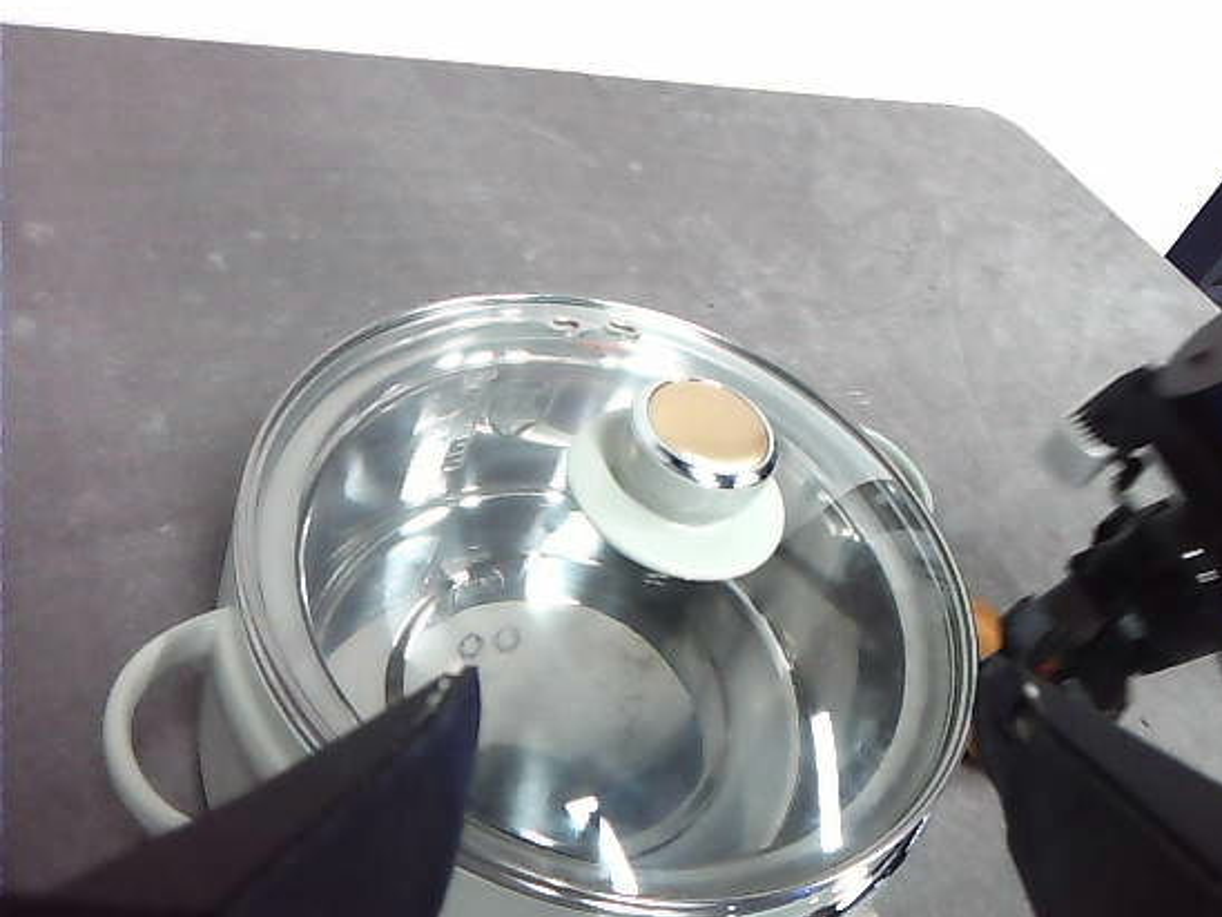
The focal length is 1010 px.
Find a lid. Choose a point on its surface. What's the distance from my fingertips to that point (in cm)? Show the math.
Where the fingertips would meet: at (729, 695), depth ~ 13.3 cm
Lid: at (716, 735), depth ~ 41.8 cm
Ahead = object depth - fingertip depth = 41.8 - 13.3 = 28.5 cm
Right of the fingertips ~ -0.5 cm
Down from the fingertips ~ 7.4 cm
Distance = sqrt(ahead**2 + right**2 + down**2) = sqrt(28.5**2 + (-0.5)**2 + 7.4**2) = 29.4 cm
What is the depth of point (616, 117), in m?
0.81
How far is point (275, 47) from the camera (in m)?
0.69
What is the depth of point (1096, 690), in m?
0.44
